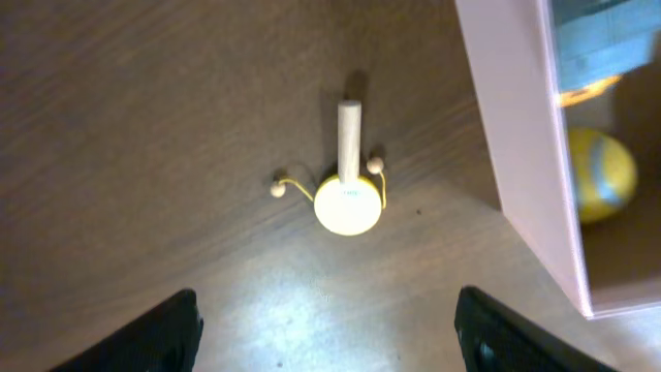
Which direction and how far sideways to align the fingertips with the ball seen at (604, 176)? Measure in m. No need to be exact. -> Roughly 0.15 metres right.
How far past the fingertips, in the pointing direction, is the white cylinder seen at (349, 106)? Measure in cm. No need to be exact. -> 14 centimetres forward.
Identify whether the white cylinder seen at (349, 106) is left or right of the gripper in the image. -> For the white cylinder seen at (349, 106), it's right.
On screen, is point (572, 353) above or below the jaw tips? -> In the camera image, point (572, 353) is below the jaw tips.
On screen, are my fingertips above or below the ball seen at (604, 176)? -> The fingertips appear below the ball seen at (604, 176) in the photo.
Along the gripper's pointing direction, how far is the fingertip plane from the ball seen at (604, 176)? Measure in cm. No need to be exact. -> Approx. 9 centimetres.
